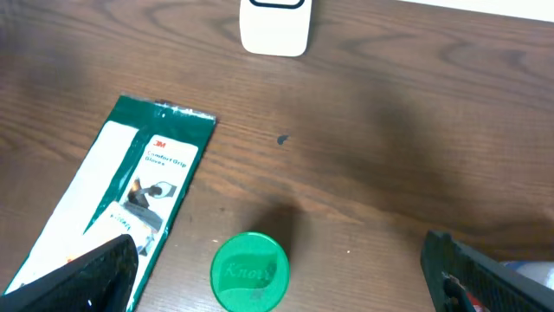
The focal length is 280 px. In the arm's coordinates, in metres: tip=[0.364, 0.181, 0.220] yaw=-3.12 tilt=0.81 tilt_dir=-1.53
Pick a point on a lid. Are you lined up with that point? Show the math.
Lid: pixel (249, 271)
Where the gripper would land, going straight down: (279, 263)
Offset right in the picture ≈ -0.024 m
Offset up in the picture ≈ -0.006 m
Picture right, in the arm's axes = (cos(yaw), sin(yaw)) = (cos(-3.12), sin(-3.12)) = (-1.000, -0.022)
Picture up, in the arm's axes = (-sin(yaw), cos(yaw)) = (0.022, -1.000)
Move = offset right × picture right + offset up × picture up = -0.024 × (-1.000, -0.022) + (-0.006) × (0.022, -1.000) = (0.024, 0.007) m
Goal = tip + move = (0.364, 0.181) + (0.024, 0.007) = (0.388, 0.188) m
Distance to move = √(0.024² + 0.007²) = 0.025 m
Lined up (within 0.02 m)? 0.025 ≥ 0.02, so no
